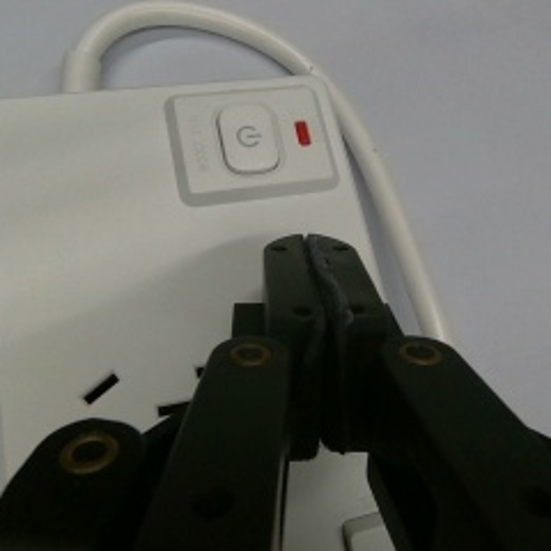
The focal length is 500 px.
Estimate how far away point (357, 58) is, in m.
0.16
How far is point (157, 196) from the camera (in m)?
0.11
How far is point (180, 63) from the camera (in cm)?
15.1
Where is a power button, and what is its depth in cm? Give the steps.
Location: (244, 122)
Opposite edges: (220, 143), (277, 135)
Size in the image = sqrt((277 - 220)^2 + (143 - 135)^2) = 58 px
Physical size: about 1.4 cm
Depth = focal length * physical size / size in the image = 500 * 1.4 / 58 = 12.1 cm
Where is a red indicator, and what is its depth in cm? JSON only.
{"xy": [301, 132], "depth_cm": 12.2}
